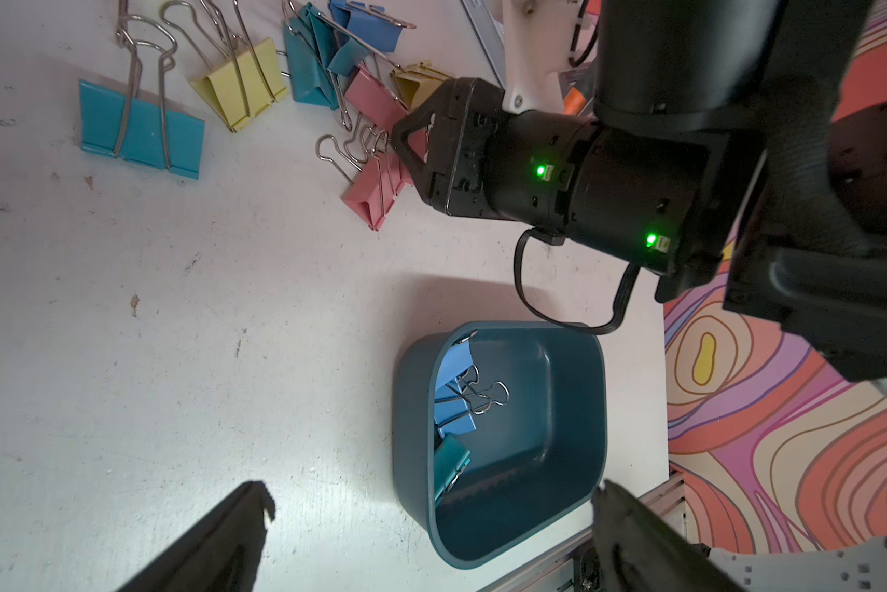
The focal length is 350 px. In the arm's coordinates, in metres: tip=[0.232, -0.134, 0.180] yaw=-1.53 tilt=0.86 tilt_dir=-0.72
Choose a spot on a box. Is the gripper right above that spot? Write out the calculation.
Box: at (547, 431)
Going straight down, the gripper lands at: (265, 414)
Offset right in the picture ≈ 0.308 m
Offset up in the picture ≈ -0.052 m
Picture right, in the arm's axes = (cos(yaw), sin(yaw)) = (cos(-1.53), sin(-1.53)) = (0.041, -0.999)
Picture up, in the arm's axes = (-sin(yaw), cos(yaw)) = (0.999, 0.041)
Move = offset right · picture right + offset up · picture up = 0.308 · (0.041, -0.999) + (-0.052) · (0.999, 0.041) = (-0.039, -0.310) m
Goal = tip + move = (0.232, -0.134) + (-0.039, -0.310) = (0.193, -0.444) m
Distance to move = √((-0.039)² + (-0.310)²) = 0.312 m
Lined up (within 0.02 m)? 0.312 ≥ 0.02, so no
